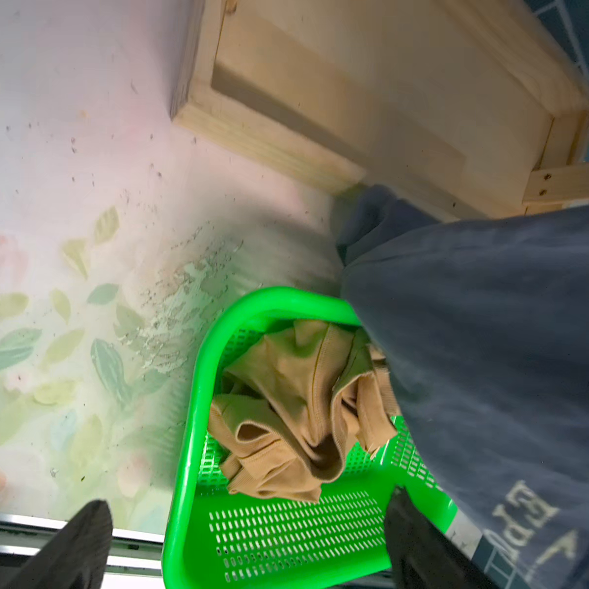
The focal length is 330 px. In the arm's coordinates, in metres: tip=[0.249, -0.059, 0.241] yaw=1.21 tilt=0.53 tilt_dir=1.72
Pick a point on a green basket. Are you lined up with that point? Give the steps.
Green basket: pixel (238, 541)
Going straight down, the gripper lands at: (128, 322)
Offset right in the image ≈ 0.078 m
Offset up in the image ≈ -0.201 m
Image right, in the arm's axes = (cos(yaw), sin(yaw)) = (cos(1.21), sin(1.21)) = (0.353, 0.936)
Image up, in the arm's axes = (-sin(yaw), cos(yaw)) = (-0.936, 0.353)
Move = offset right × image right + offset up × image up = 0.078 × (0.353, 0.936) + (-0.201) × (-0.936, 0.353) = (0.216, 0.002) m
Goal = tip + move = (0.249, -0.059) + (0.216, 0.002) = (0.465, -0.057) m
Distance to move = √(0.216² + 0.002²) = 0.216 m
Lined up (within 0.02 m)? 0.216 ≥ 0.02, so no
